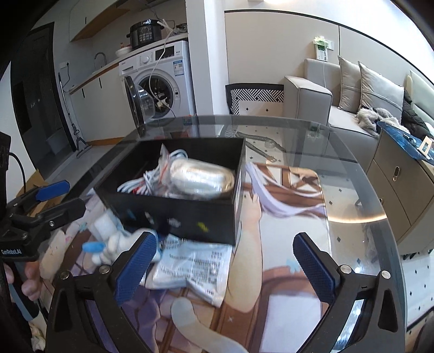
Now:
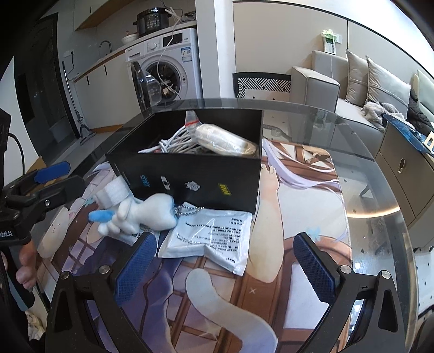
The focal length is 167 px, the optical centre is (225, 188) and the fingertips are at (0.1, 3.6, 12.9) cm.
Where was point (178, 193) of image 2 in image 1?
[162, 227]
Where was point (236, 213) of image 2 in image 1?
[216, 245]
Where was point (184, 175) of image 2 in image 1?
[165, 213]
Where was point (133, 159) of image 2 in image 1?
[118, 196]
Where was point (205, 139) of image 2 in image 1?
[182, 180]
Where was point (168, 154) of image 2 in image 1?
[148, 194]
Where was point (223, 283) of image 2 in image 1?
[204, 311]
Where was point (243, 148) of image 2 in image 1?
[223, 184]
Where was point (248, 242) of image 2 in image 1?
[227, 274]
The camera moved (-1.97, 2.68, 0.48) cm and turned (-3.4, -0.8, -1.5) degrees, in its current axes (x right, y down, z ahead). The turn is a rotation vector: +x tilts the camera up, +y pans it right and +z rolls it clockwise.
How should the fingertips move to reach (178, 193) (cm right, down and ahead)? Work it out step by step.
Same point in image 1: (162, 227)
Lens distortion: too large to triangulate
Estimated depth ~ 17.9 cm
Right of the camera = (x - centre x) * depth / focal length = (178 - 225) * 17.9 / 167 = -5.0 cm
Down from the camera = (y - centre y) * depth / focal length = (193 - 188) * 17.9 / 167 = 0.5 cm
Offset = (right, down, depth) - fingertips = (-5.0, 0.5, 17.9) - (0.1, 3.6, 12.9) = (-5.1, -3.1, 5.0) cm
Between the fingers? no
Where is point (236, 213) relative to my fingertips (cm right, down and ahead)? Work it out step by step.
Same point in image 1: (216, 245)
Lens distortion: too large to triangulate
Estimated depth ~ 17.4 cm
Right of the camera = (x - centre x) * depth / focal length = (236 - 225) * 17.4 / 167 = 1.1 cm
Down from the camera = (y - centre y) * depth / focal length = (213 - 188) * 17.4 / 167 = 2.6 cm
Offset = (right, down, depth) - fingertips = (1.1, 2.6, 17.4) - (0.1, 3.6, 12.9) = (1.0, -1.0, 4.5) cm
Between the fingers? no
